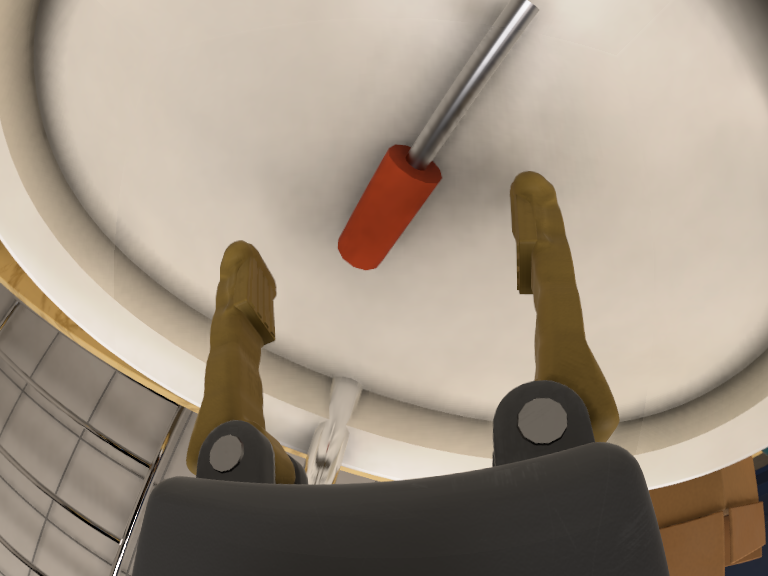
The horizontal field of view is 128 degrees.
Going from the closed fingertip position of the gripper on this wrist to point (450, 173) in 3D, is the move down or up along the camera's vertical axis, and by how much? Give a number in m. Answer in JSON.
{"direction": "up", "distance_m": 0.031}

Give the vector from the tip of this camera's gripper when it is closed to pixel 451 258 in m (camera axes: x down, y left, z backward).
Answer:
(0.005, -0.038, -0.054)

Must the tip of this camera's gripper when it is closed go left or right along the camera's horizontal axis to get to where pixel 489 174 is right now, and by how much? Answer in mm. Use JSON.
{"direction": "right", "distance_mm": 49}

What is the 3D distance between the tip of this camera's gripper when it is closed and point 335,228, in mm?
63

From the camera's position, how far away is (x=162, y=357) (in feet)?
0.856

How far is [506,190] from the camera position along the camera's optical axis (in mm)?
150

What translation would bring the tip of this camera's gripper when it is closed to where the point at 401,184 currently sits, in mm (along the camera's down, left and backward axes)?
(-19, -8, 1)

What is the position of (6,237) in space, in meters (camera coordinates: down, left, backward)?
(-0.044, 0.331, -0.167)

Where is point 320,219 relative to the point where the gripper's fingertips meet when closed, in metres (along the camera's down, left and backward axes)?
(-0.016, 0.035, -0.054)

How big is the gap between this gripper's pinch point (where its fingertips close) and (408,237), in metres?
0.052

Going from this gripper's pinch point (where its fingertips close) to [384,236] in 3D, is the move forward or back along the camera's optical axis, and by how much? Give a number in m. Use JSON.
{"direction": "forward", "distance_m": 0.021}

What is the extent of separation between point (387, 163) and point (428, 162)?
0.017 meters

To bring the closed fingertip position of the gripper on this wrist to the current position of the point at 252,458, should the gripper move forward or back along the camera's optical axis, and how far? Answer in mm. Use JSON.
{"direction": "back", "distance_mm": 73}

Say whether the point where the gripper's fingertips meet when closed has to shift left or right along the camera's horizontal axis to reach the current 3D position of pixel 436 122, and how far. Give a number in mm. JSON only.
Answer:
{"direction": "right", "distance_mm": 20}

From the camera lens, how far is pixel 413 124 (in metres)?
0.138

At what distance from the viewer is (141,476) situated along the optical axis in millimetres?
893

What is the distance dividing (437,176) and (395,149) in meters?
0.021

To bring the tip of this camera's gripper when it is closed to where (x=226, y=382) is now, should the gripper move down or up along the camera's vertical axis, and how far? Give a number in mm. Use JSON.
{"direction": "down", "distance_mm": 47}

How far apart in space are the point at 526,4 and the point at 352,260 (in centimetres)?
13.5

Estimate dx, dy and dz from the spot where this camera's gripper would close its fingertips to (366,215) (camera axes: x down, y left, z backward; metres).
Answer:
(-0.010, 0.007, -0.016)
